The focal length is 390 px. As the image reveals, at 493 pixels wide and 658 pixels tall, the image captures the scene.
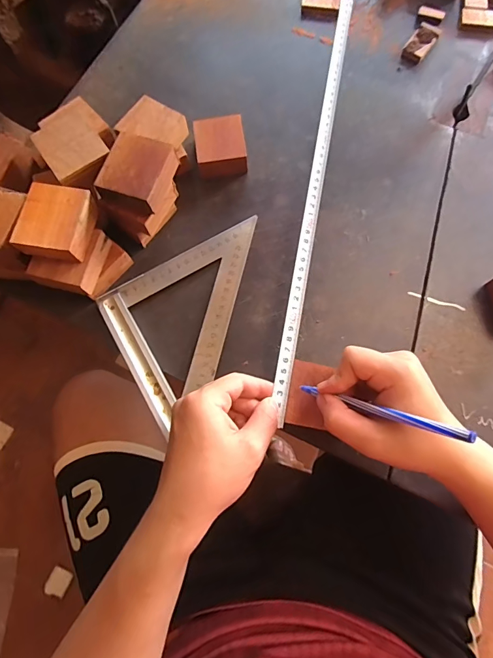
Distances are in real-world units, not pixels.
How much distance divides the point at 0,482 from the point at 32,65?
3.664 ft

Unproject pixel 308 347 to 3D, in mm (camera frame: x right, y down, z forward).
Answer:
(62, 17, 389)

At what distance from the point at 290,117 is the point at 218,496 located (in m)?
0.42

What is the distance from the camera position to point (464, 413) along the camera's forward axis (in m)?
0.37

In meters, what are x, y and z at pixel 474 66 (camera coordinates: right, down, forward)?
(0.289, -0.334, 0.468)

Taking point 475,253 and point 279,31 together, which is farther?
point 279,31

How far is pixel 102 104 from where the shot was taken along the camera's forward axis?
0.47 m

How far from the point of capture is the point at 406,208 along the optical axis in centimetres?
42.4

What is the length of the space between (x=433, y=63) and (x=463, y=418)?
43.8 centimetres

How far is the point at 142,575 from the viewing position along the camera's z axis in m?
0.28

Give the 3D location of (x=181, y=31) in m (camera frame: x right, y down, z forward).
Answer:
(-0.088, -0.402, 0.497)

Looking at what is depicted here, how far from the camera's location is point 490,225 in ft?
1.39

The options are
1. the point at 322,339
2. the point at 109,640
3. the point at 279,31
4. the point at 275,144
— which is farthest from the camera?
the point at 279,31

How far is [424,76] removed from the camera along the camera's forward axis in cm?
47.0

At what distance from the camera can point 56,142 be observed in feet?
1.18

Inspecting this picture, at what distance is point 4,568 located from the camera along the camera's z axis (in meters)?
1.13

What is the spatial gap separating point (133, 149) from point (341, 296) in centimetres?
25.1

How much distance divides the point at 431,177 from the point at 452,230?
0.228ft

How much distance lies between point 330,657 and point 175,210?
45.0 cm

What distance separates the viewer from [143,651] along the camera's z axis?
0.969 ft

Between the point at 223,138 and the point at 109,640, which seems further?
the point at 223,138

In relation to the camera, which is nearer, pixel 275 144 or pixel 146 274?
pixel 146 274

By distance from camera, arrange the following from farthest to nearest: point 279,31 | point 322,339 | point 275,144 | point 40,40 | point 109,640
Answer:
point 40,40 > point 279,31 > point 275,144 > point 322,339 > point 109,640
